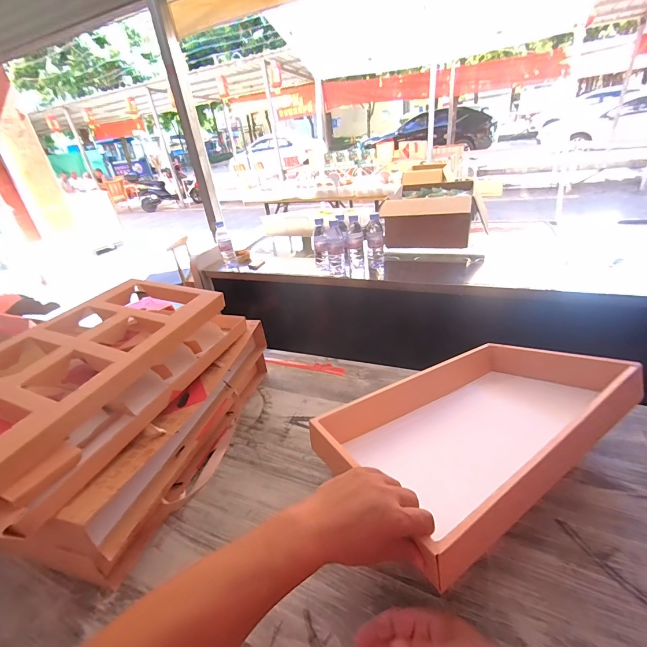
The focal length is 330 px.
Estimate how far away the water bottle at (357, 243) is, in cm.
118.1
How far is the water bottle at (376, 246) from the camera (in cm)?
115.2
